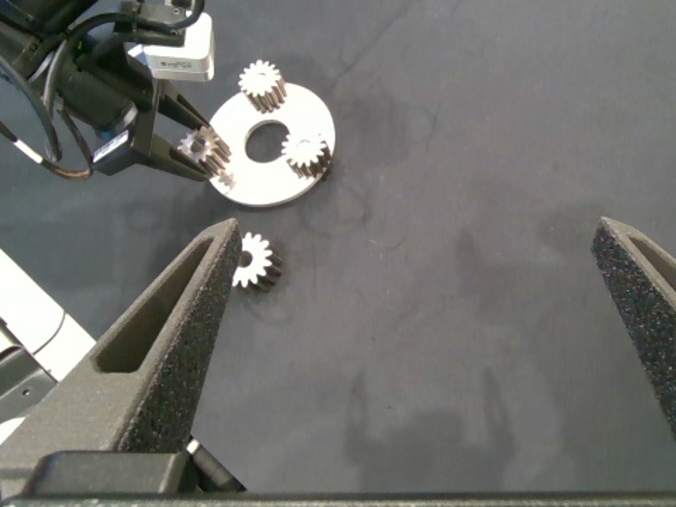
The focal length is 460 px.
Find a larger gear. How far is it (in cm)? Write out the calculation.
Position in the image: (204, 148)
Edge pixels: (189, 135), (227, 162)
Size in pixels = sqrt((227 - 189)**2 + (162 - 135)**2) = 47 px
Real size ~ 4.3 cm
Distance from the camera = focal length * real size / size in pixels = 460 * 4.3 / 47 = 42.1 cm
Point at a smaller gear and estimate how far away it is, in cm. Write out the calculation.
Position in the image: (261, 83)
Edge pixels: (248, 98), (279, 75)
Size in pixels = sqrt((279 - 248)**2 + (98 - 75)**2) = 39 px
Real size ~ 3.9 cm
Distance from the camera = focal length * real size / size in pixels = 460 * 3.9 / 39 = 46.0 cm
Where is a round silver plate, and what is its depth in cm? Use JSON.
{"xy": [261, 185], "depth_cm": 44.9}
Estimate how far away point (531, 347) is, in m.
0.38
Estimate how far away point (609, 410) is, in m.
0.36
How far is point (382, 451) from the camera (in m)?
0.37
